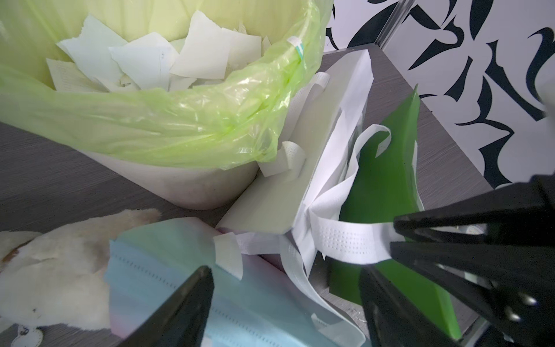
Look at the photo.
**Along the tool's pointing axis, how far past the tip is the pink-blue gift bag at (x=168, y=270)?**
roughly 0.7 inches

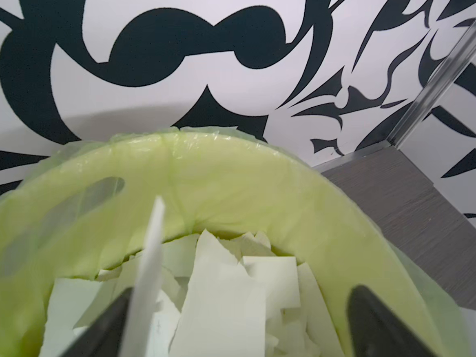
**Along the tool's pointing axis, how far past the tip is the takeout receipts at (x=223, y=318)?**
roughly 2.9 inches

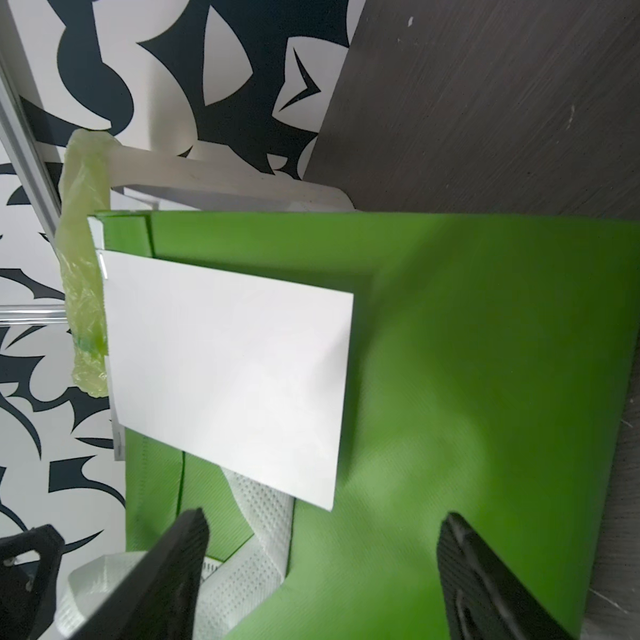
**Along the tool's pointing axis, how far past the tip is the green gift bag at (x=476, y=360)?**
roughly 2.3 inches

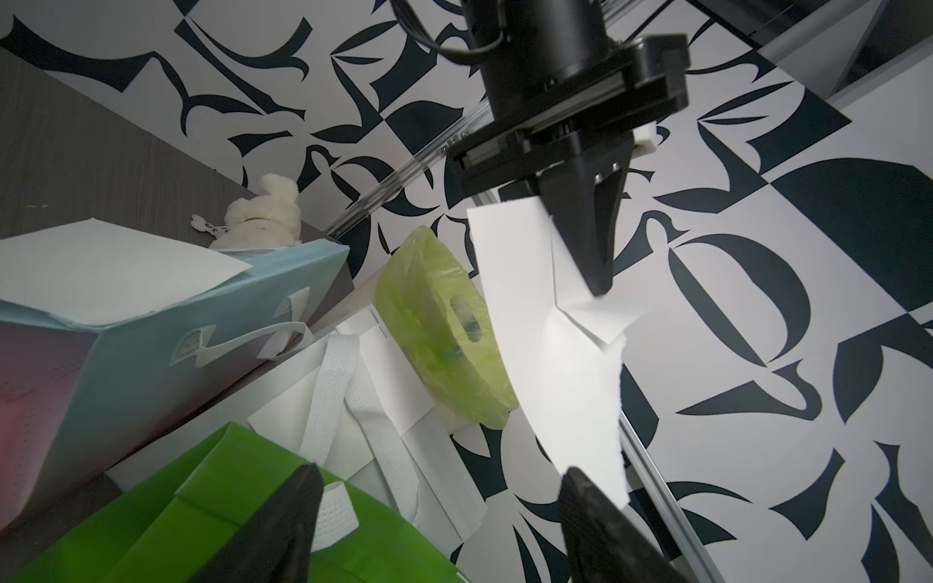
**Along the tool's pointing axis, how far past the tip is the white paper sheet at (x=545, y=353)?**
roughly 2.3 inches

